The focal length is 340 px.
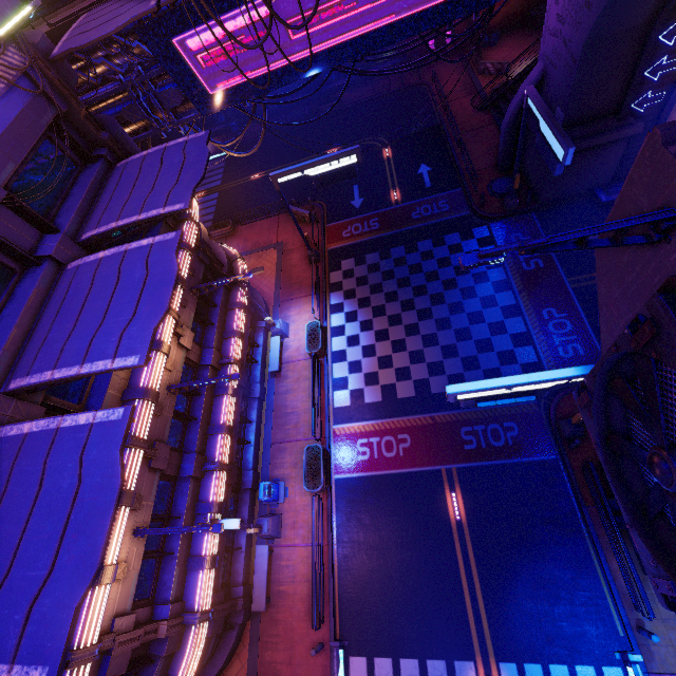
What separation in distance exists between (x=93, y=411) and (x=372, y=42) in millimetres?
17876

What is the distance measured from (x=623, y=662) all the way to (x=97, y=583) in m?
17.0

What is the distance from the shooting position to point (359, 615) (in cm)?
1445

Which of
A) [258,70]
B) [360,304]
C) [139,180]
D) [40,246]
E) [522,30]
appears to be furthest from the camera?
[522,30]

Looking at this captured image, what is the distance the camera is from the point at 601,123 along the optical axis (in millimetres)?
17719

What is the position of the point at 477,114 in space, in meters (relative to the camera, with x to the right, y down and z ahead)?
(11.52, -18.39, 27.83)

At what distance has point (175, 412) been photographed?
555 inches

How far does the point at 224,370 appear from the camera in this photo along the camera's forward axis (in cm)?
1675

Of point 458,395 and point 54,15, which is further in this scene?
point 54,15

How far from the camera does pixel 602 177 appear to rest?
66.3ft

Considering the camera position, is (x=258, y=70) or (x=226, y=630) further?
(x=258, y=70)

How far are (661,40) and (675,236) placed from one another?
684 inches

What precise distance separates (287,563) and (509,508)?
1047cm

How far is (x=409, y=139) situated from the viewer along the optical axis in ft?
95.9

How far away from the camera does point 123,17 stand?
33.6ft

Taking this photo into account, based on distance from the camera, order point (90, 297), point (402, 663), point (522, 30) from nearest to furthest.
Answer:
point (90, 297)
point (402, 663)
point (522, 30)

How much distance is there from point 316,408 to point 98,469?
45.1 feet

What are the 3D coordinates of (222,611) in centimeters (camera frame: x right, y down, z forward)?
(-469, 1106, 1370)

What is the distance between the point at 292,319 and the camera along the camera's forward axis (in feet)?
76.1

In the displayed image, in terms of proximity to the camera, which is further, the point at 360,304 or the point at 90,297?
the point at 360,304

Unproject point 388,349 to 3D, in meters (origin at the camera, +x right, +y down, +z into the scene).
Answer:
(2.99, 0.66, 20.14)

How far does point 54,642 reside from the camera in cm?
493

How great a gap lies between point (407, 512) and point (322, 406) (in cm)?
694
